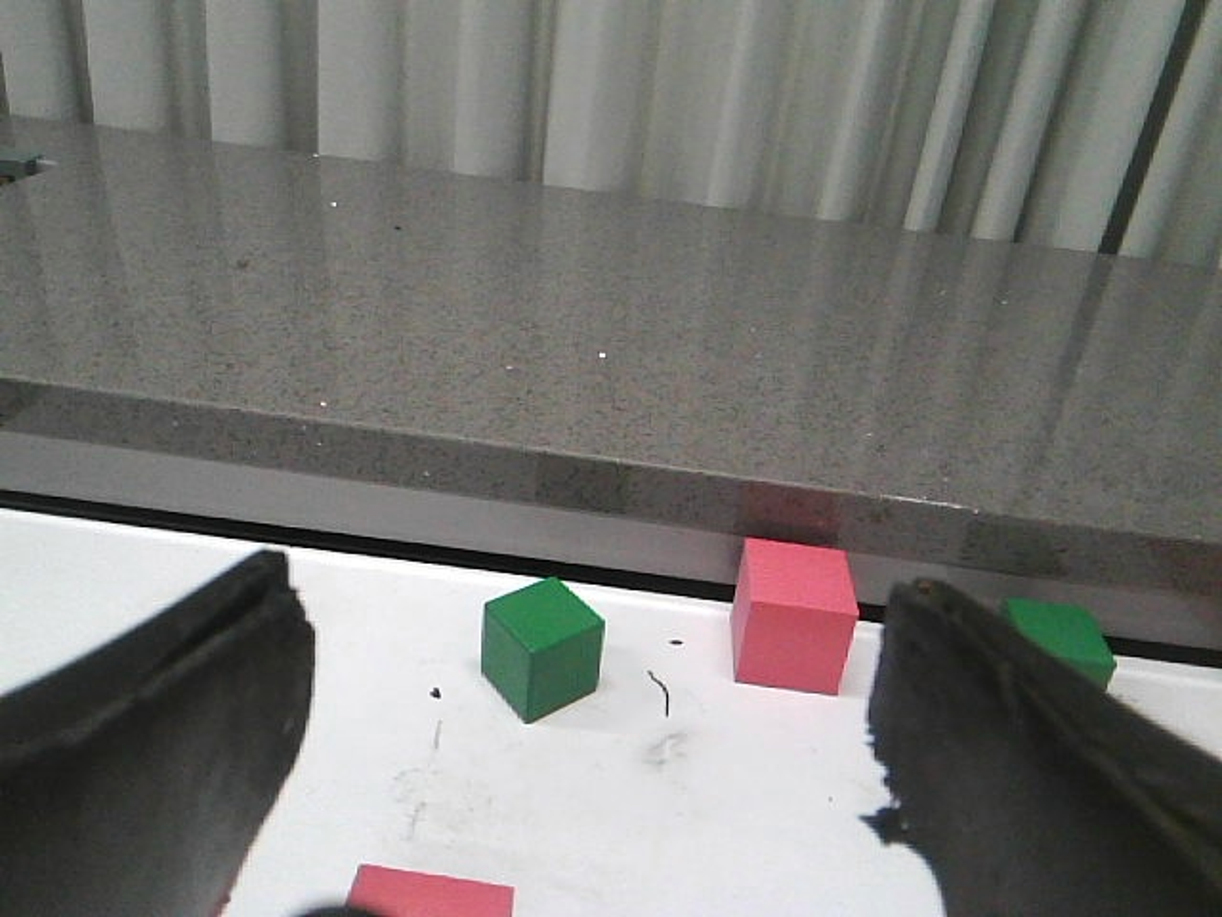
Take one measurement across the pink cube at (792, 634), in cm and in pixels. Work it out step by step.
Physical size ≈ 8.0 cm
Edge pixels: (785, 686), (804, 548)
Size in pixels = √((804 − 785)² + (686 − 548)²) = 139 px
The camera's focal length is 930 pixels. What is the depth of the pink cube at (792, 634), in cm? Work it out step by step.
Distance from the camera = focal length × physical size / size in pixels = 930 × 8.0 / 139 = 53.5 cm
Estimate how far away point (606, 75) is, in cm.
105.6
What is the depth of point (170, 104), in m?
1.169
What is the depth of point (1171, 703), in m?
0.563
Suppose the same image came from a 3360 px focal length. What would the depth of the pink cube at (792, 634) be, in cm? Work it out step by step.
Distance from the camera = focal length × physical size / size in pixels = 3360 × 8.0 / 139 = 193.4 cm
